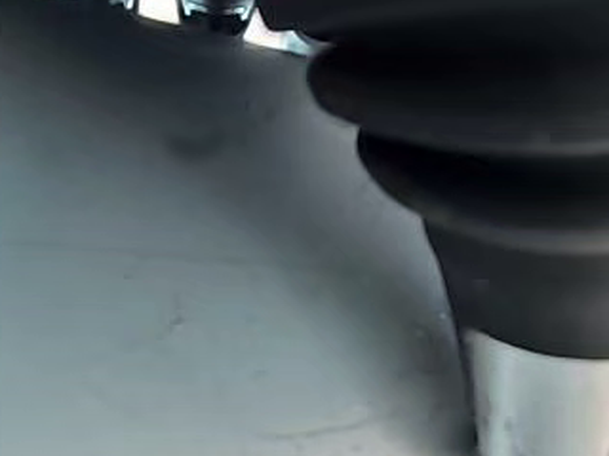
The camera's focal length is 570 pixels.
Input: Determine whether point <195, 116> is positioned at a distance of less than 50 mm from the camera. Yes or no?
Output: No.
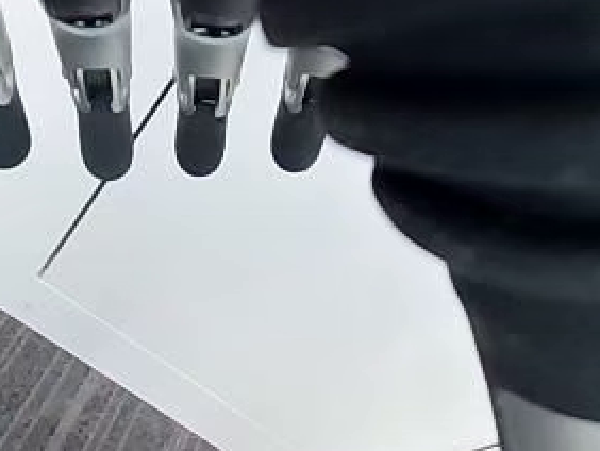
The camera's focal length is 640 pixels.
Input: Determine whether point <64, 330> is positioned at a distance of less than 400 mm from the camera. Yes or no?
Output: No.
